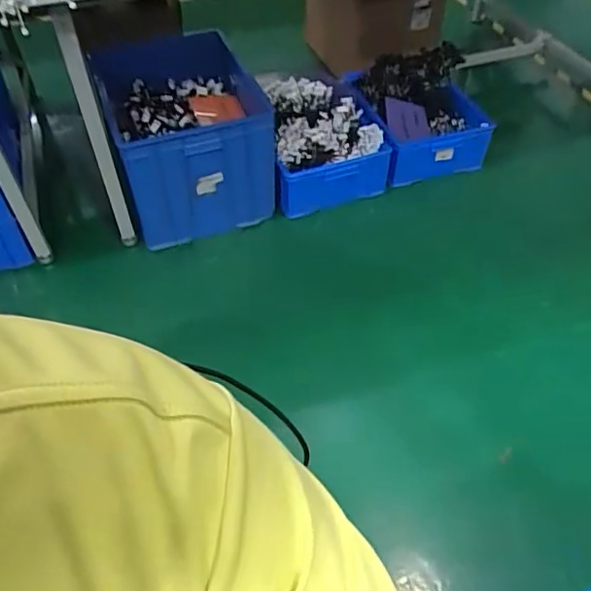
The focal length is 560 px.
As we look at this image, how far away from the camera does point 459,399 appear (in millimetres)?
1521

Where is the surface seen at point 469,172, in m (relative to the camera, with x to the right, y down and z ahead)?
(0.613, -0.434, 1.963)

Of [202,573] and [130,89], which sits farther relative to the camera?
[130,89]

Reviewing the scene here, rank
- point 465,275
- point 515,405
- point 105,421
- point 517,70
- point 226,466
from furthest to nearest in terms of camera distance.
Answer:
point 517,70
point 465,275
point 515,405
point 226,466
point 105,421

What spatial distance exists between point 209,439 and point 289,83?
6.157 feet

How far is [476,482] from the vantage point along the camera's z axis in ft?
4.557

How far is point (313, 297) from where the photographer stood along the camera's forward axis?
169.1 cm

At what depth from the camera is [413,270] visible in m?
1.683

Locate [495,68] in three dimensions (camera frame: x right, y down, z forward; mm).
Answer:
(888, -1009, 2471)

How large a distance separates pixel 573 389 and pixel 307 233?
0.869m

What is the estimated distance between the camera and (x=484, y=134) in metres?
1.837

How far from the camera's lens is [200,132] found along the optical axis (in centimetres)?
156.8

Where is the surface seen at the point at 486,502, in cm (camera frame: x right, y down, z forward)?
(46.3, 50.1, 134.8)

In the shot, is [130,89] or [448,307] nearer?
[448,307]

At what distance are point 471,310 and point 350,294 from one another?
0.357m

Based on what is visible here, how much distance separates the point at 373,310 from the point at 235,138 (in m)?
0.643

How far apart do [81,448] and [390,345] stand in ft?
4.844

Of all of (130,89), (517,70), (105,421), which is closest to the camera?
(105,421)

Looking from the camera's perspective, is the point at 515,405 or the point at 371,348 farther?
the point at 371,348

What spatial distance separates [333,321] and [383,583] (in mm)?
1396

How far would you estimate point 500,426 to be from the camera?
146.6 cm

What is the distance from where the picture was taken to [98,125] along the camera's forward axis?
1.501 m

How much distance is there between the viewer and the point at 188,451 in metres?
0.208
